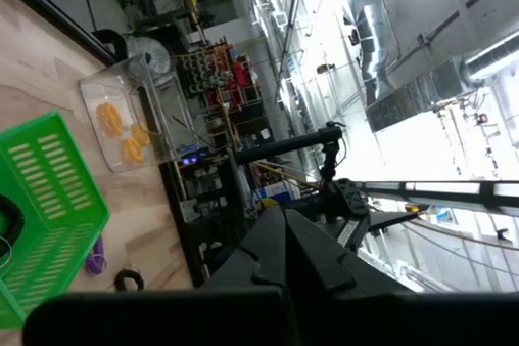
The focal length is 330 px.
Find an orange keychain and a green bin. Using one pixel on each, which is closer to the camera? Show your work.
Orange keychain: pixel (108, 117), depth ≈ 54.9 cm
Green bin: pixel (25, 165), depth ≈ 31.0 cm
Depths: 31.0 < 54.9
Answer: green bin
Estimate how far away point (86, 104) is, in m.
0.54
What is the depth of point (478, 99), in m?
2.62
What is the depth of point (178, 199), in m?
0.85
